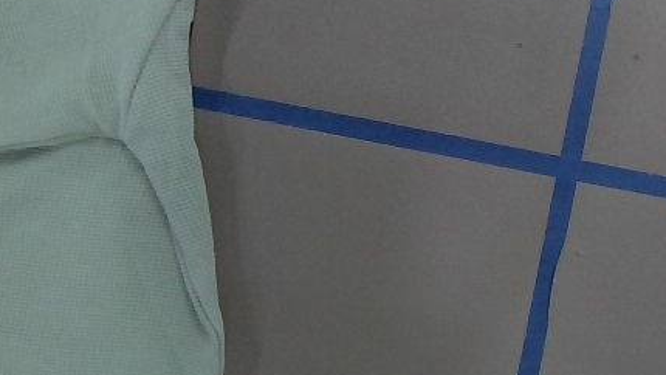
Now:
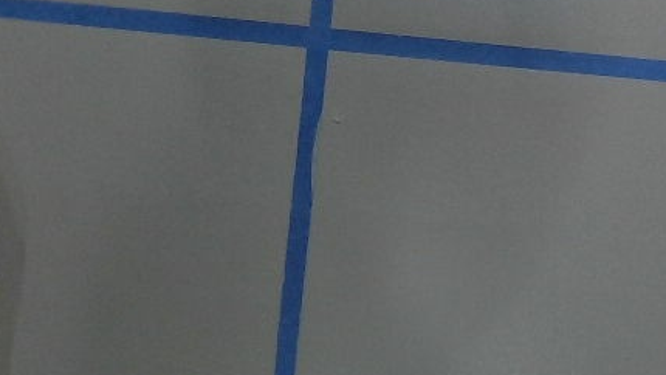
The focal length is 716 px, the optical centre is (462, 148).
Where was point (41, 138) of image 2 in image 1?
[288, 244]
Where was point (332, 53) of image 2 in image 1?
[580, 185]
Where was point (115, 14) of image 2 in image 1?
[372, 128]
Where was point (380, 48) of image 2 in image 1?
[628, 184]
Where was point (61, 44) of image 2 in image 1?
[317, 152]
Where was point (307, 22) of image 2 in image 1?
[559, 152]
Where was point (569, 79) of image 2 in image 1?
out of view
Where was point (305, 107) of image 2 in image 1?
[549, 237]
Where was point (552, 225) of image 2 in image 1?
out of view
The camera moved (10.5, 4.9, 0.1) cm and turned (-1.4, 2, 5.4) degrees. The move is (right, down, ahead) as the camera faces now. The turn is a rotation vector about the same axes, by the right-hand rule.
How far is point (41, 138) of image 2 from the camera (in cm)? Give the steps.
In image 1: (288, 244)
Lens distortion: small
Corrected for the turn = (288, 244) rotated by (1.4, -2, -5.4) degrees = (271, 244)
Shift in x = 271 − 41 = 230 px
Pixels from centre = 271 − 462 = -191 px
Depth = (focal length × move right − pixels from centre × move ahead) / shift = (716 × 10.5 − (-191) × 0.1) / 230 = (7518 − (-19.1)) / 230 = 7537.1 / 230 = 32.8 cm
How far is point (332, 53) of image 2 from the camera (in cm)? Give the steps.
In image 1: (580, 185)
Lens distortion: small
Corrected for the turn = (580, 185) rotated by (1.4, -2, -5.4) degrees = (557, 157)
Shift in x = 557 − 332 = 225 px
Pixels from centre = 557 − 462 = 95 px
Depth = (focal length × move right − pixels from centre × move ahead) / shift = (716 × 10.5 − 95 × 0.1) / 225 = (7518 − 9.5) / 225 = 7508.5 / 225 = 33.4 cm
